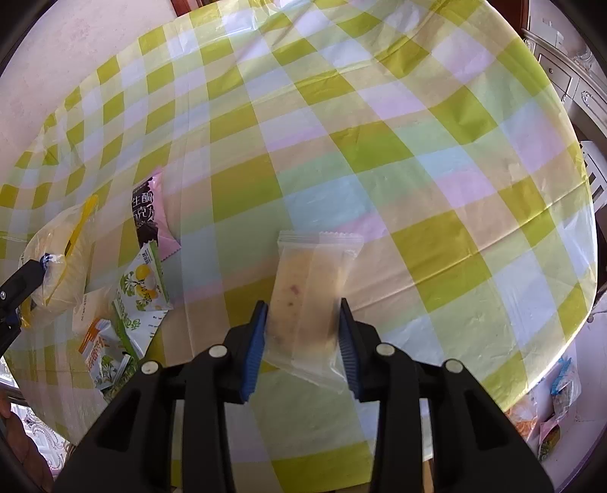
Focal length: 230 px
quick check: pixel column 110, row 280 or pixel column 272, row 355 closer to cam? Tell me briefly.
Pixel column 272, row 355 is nearer.
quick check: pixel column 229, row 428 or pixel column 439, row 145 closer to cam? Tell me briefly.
Pixel column 229, row 428 is nearer.
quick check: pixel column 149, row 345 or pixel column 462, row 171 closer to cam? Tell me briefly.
Pixel column 149, row 345 is nearer.
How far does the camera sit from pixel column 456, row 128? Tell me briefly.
Maybe 16.9 cm.
